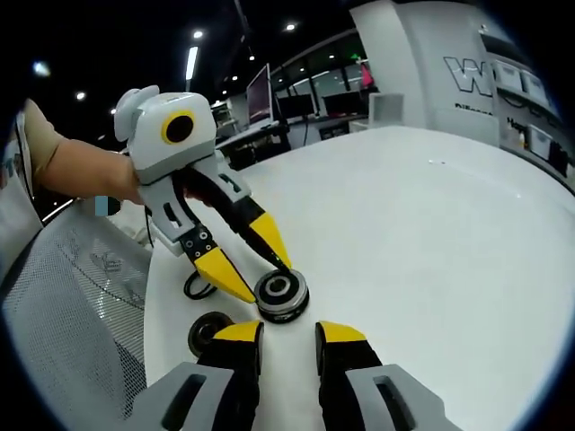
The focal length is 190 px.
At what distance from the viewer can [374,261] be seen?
0.158 m

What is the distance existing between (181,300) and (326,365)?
0.171 meters

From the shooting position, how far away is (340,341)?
0.076 m

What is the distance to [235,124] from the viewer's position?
11.059 feet

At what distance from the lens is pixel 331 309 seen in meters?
0.132

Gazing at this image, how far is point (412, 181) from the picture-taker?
263 millimetres

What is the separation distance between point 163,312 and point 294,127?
2055 mm

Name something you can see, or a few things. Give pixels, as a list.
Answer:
- ring [199, 287]
- wheel [208, 335]

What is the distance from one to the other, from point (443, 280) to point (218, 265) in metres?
0.179

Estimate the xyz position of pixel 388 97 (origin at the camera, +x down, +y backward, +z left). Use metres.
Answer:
(-1.172, -1.234, -0.884)

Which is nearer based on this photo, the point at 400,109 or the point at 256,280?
the point at 256,280

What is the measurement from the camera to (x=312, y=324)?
0.410ft

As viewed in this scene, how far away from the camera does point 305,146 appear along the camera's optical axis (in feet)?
2.127

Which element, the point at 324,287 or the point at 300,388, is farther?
the point at 324,287

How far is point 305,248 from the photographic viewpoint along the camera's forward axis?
19.7 centimetres

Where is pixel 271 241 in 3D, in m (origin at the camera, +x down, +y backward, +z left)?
(0.011, -0.144, 0.014)

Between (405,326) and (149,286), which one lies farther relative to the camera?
(149,286)

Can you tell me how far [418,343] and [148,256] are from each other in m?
0.398
